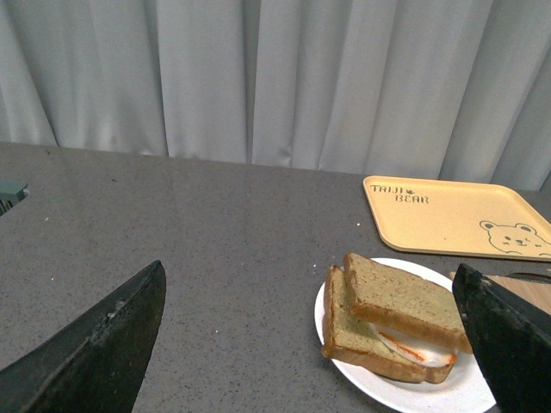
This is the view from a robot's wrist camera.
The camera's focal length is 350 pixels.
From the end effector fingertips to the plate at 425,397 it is 29.5 cm.
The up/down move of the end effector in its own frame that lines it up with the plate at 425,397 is 24.2 cm down.
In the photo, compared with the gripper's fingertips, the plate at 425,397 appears lower.
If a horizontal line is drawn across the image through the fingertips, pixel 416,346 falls below it.
